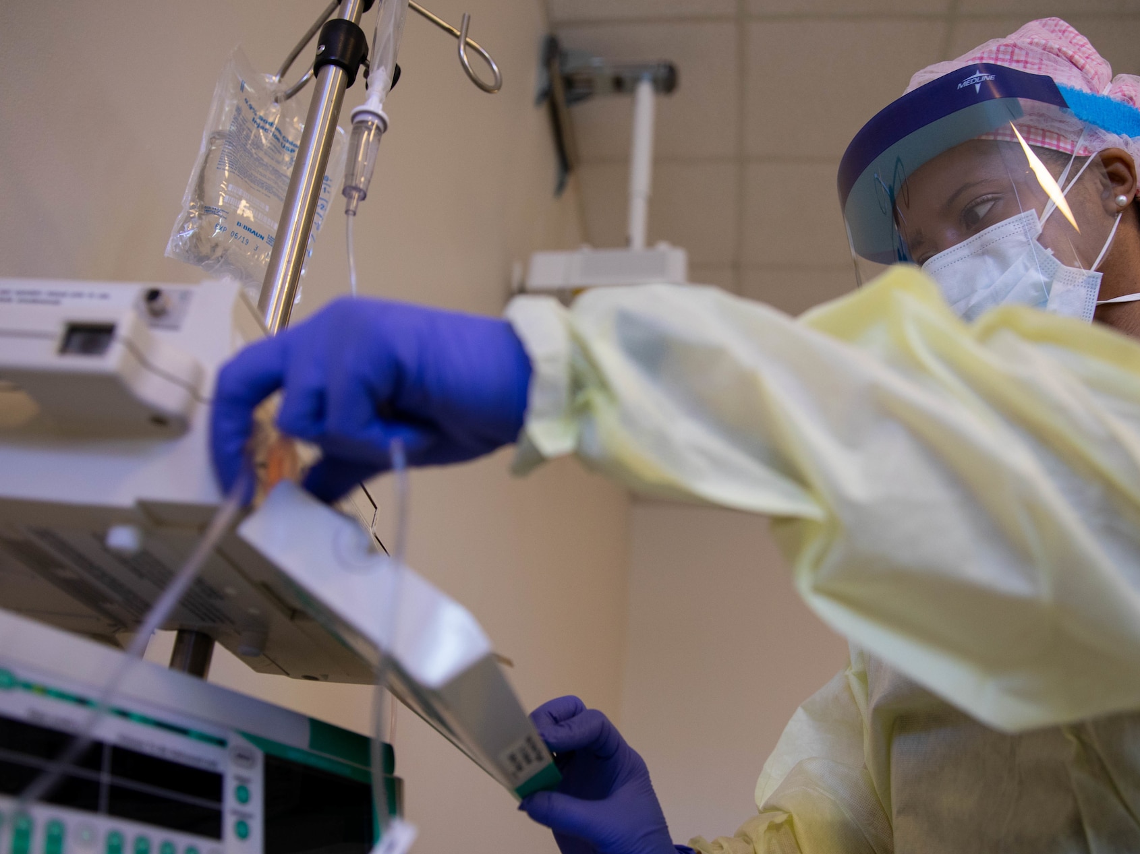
How far is the clear plastic face shield near <985, 191> away from the face shield headband near <951, 128>? Give it in mm. No need to be exact.
My estimate is 63 mm.
Depth of the pink patterned head wrap near <1094, 75> from the viewer? Give it in mm. No need to be exact.
Looks like 911 mm.
From the camera's point of view, which is nearer: the spot at <978, 89> or the spot at <1116, 400>?
It's the spot at <1116, 400>.
Is it the case that the spot at <210, 473> is closer to the camera than the spot at <971, 284>? (yes/no)
yes
what is distance of the face shield headband near <951, 128> to the camera
Give it in mm. No need to be exact.
Looks like 870 mm.
please estimate depth for the clear plastic face shield near <985, 191>
Give it in mm. No need to be exact.
Roughly 851 mm from the viewpoint.
